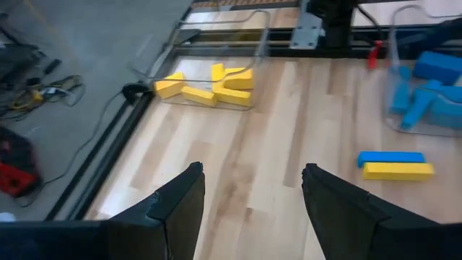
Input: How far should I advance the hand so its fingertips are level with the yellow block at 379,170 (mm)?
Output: ~175 millimeters
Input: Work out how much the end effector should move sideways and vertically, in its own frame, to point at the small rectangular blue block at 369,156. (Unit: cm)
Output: right: 17.8 centimeters; down: 8.5 centimeters
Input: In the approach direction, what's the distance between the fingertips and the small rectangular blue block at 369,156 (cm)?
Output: ~19.4 centimeters
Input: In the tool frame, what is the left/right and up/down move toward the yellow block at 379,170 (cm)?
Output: right: 18.3 centimeters; down: 9.7 centimeters
